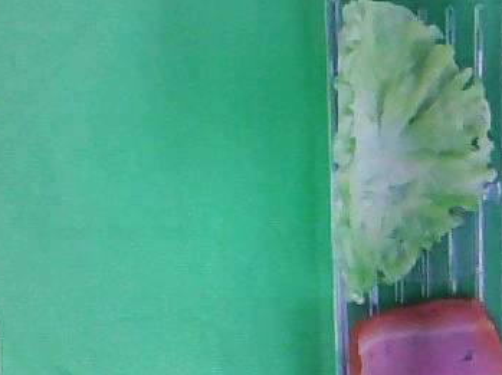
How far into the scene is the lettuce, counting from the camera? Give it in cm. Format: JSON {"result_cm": 28.7}
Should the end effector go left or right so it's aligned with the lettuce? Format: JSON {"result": "right"}
